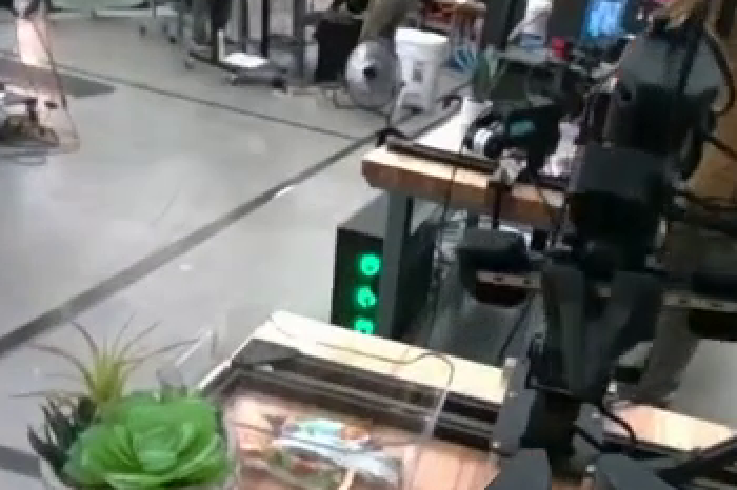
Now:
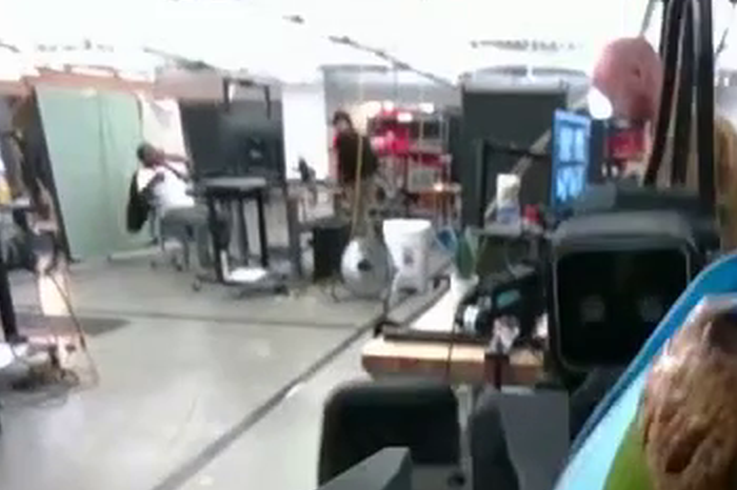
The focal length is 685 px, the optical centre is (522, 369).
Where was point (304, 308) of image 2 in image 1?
[302, 108]
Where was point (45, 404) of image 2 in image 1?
[23, 161]
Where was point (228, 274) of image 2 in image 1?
[224, 56]
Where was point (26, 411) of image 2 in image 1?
[3, 164]
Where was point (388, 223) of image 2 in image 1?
[401, 32]
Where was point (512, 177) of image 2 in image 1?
[544, 2]
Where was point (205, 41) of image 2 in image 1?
out of view
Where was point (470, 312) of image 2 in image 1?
[481, 134]
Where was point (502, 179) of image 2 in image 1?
[532, 2]
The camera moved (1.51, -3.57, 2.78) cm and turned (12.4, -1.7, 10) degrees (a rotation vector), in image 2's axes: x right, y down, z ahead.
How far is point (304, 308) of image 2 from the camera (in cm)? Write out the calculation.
Same point in image 1: (302, 108)
Lens distortion: small
With the camera's turn undone = (302, 108) rotated by (-12.4, 1.7, -10) degrees = (308, 305)
Parallax in x = 308 - 304 = 4 px, too small to triangulate
Estimated depth ≈ 568.8 cm
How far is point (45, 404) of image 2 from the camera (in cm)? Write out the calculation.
Same point in image 1: (23, 161)
Lens distortion: small
With the camera's turn undone = (23, 161) rotated by (-12.4, 1.7, -10) degrees = (52, 400)
Parallax in x = 52 - 45 = 7 px, too small to triangulate
Estimated depth ≈ 368.7 cm
